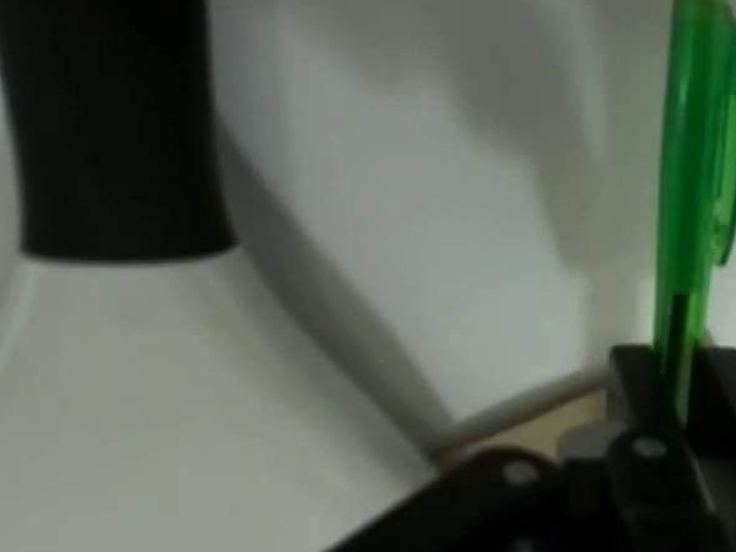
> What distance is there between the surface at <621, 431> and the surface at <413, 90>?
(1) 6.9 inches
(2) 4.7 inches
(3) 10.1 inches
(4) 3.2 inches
(4)
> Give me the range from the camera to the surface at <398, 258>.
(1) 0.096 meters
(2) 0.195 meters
(2)
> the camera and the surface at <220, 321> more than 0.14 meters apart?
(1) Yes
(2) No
(1)
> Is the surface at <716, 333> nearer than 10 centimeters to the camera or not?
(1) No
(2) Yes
(1)
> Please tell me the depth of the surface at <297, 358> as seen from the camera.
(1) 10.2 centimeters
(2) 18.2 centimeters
(2)
